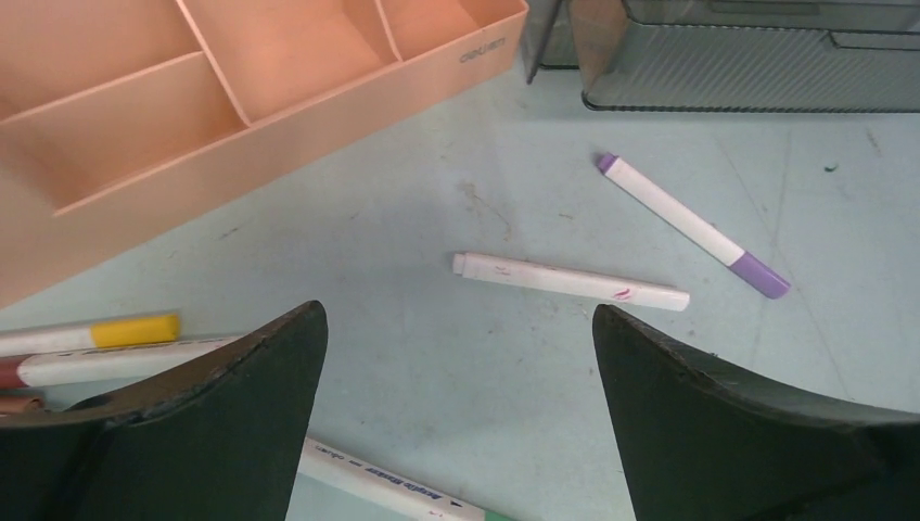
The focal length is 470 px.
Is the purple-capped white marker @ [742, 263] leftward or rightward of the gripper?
right

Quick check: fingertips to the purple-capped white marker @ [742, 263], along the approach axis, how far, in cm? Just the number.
7.9

